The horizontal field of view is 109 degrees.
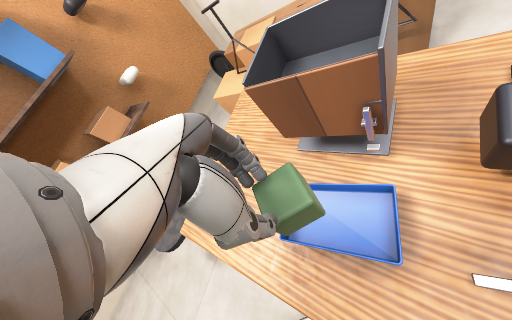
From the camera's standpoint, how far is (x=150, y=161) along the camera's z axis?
0.220 feet

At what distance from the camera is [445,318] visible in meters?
0.32

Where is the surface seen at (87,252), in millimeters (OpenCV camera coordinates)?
(-39, 21, 42)

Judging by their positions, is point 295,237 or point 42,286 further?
point 295,237

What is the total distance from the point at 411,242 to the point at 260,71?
502 millimetres

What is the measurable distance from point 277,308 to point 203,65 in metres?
2.60

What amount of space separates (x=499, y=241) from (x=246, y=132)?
29.66 inches

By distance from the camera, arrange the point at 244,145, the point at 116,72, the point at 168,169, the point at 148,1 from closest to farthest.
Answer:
the point at 168,169, the point at 244,145, the point at 116,72, the point at 148,1

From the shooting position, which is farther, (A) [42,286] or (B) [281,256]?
(B) [281,256]

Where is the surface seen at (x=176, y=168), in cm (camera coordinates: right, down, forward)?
(-3.3, 0.4, 7.6)

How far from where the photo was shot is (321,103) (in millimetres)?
371

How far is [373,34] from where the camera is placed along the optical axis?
0.38m

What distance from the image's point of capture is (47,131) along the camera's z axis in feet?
4.57

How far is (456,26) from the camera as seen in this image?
1.26m

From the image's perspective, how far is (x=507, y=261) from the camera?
31.1 centimetres

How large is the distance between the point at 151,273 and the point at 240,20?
123.52 inches

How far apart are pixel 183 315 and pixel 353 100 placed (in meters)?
1.92

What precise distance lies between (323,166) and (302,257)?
26.6 cm

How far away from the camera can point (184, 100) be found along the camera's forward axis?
221.2 centimetres

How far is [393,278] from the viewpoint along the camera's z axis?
37.7cm

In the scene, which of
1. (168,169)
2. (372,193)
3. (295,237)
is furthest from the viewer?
(295,237)

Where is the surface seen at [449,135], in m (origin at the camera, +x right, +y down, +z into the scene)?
(0.452, -0.057, 0.427)

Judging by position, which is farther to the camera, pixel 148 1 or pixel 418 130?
pixel 148 1
